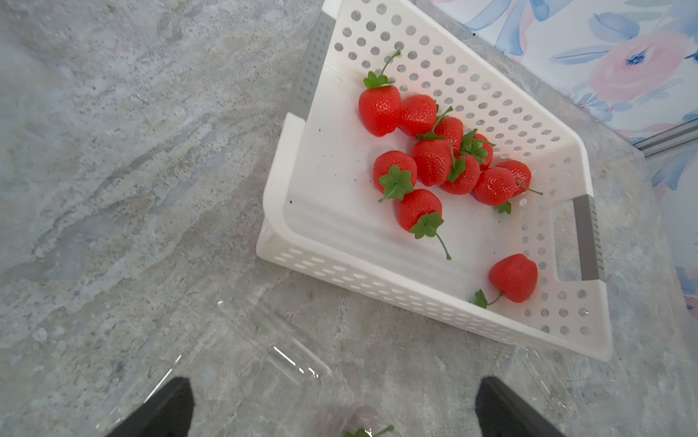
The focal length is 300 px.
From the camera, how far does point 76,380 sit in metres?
0.150

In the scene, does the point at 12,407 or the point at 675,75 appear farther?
the point at 675,75

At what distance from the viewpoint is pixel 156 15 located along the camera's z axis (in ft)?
0.729

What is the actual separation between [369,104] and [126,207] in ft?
0.652

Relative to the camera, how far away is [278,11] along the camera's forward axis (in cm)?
28.0

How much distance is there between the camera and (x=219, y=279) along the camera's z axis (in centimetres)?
19.6

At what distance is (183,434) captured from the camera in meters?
0.087

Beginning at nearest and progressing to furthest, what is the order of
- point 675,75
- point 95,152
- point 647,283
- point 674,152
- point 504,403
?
1. point 504,403
2. point 95,152
3. point 647,283
4. point 675,75
5. point 674,152

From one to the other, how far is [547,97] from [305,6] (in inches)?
16.66

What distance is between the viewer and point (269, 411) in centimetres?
19.0

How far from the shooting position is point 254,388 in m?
0.189

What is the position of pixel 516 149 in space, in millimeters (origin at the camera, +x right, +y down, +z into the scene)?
(187, -73, 347)

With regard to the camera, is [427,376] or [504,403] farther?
[427,376]

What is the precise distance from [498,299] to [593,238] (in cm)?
9.9

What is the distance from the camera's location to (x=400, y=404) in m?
0.235

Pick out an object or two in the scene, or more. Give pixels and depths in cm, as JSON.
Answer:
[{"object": "white basket", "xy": [331, 231], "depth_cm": 24.4}]

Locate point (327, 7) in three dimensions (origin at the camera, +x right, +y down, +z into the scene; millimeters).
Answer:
(-14, -127, 193)

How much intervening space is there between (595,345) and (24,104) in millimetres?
427
